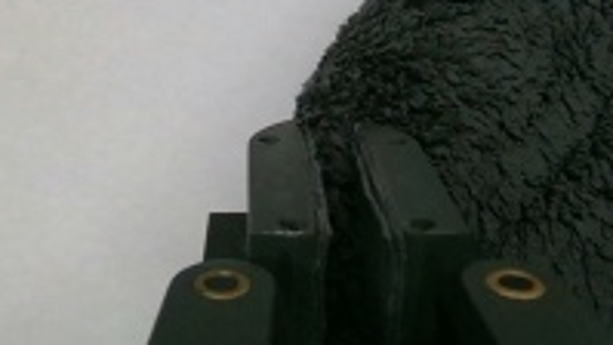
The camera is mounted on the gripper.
Q: The spot at (x=556, y=118) further away than the spot at (x=303, y=4)? Yes or no?
A: No.
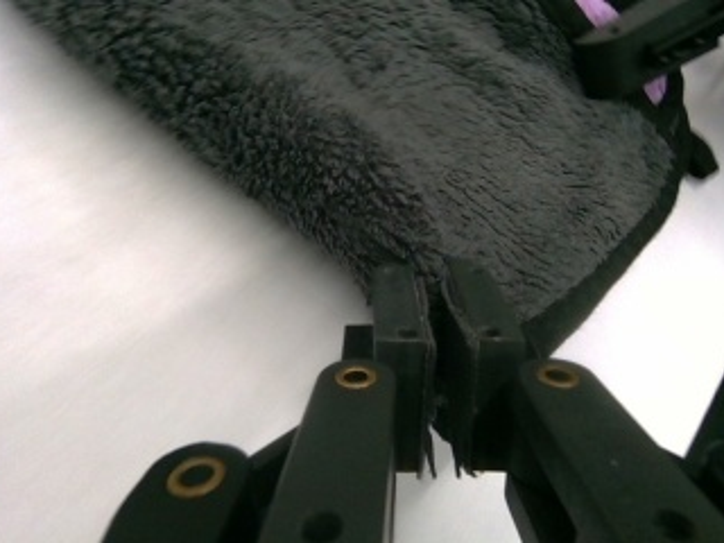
Q: The spot at (x=324, y=299) further away than the spot at (x=616, y=136)? Yes or no?
A: No.
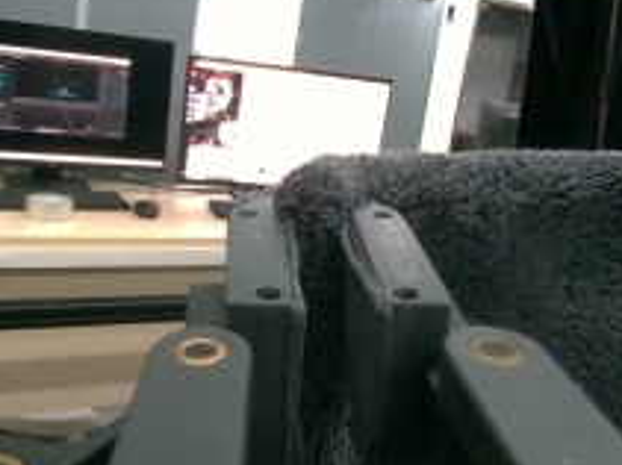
Q: The spot at (x=19, y=398) further away than the spot at (x=458, y=66)? Yes or no?
A: No.
